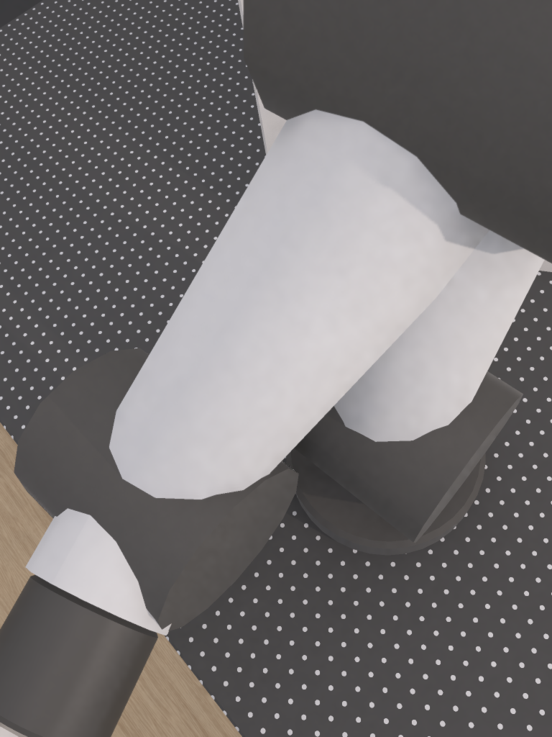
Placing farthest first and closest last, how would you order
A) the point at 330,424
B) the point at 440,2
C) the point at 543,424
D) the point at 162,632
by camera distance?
the point at 543,424 → the point at 330,424 → the point at 162,632 → the point at 440,2

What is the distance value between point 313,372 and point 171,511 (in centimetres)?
10.9

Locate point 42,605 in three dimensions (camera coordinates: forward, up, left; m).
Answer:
(0.301, -0.114, 0.112)

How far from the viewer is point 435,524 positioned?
1.382 feet

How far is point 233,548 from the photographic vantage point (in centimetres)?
33.7

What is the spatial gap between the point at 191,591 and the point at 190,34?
64.4 cm

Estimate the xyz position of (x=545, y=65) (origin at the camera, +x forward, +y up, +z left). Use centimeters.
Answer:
(14.1, 6.8, -6.1)

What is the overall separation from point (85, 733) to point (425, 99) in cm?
29.9

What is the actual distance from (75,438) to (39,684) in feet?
0.372

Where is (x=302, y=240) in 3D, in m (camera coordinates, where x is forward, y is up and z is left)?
(0.207, 0.042, -0.009)

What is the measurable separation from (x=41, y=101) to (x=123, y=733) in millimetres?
1046

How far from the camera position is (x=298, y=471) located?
0.448m

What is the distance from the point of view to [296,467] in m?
0.450

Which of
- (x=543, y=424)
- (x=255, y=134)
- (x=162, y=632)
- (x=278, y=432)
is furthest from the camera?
(x=255, y=134)

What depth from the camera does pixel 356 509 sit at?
43.1cm

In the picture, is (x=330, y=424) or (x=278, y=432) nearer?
(x=278, y=432)

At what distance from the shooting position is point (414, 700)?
0.409m

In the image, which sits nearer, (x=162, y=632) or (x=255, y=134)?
(x=162, y=632)

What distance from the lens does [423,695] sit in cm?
40.9

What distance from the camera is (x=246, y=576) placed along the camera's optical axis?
1.493ft

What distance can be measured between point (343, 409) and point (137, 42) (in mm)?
594

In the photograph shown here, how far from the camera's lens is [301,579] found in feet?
1.476
